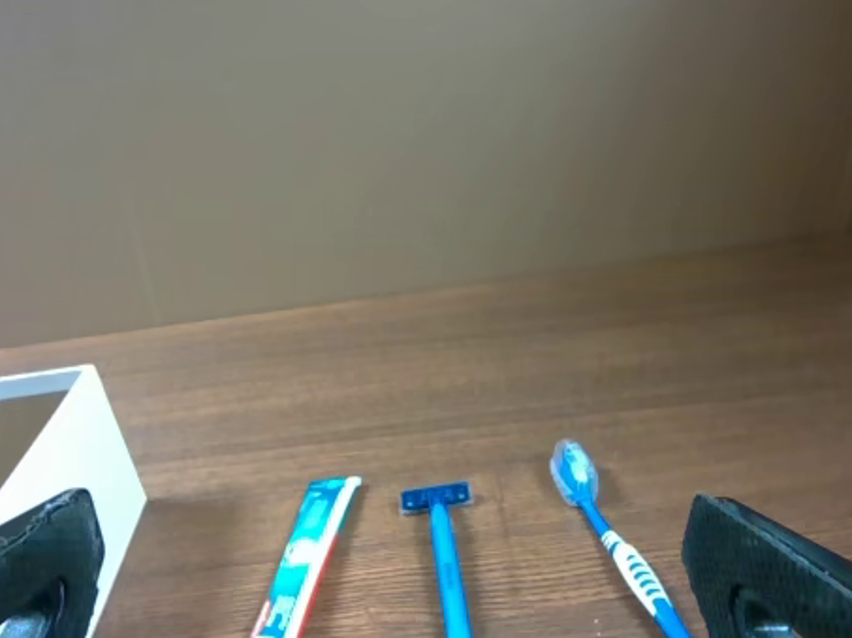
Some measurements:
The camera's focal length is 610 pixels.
Q: How must the blue toothbrush near column 574, row 475 translate in the camera frame (left/right, up/down, forward/back) to arrive where the toothpaste tube near column 331, row 490 is?
A: Left: 138 millimeters, down: 15 millimeters, forward: 21 millimeters.
Q: I need the blue toothbrush near column 574, row 475 at the blue razor near column 424, row 499. Do I move it left or right in the picture?
A: Left.
Q: Looking at this image, if the gripper moves 83 millimeters forward, will the fingertips travel beyond the blue razor near column 424, row 499? Write 1 for yes and 0 for no.
A: 0
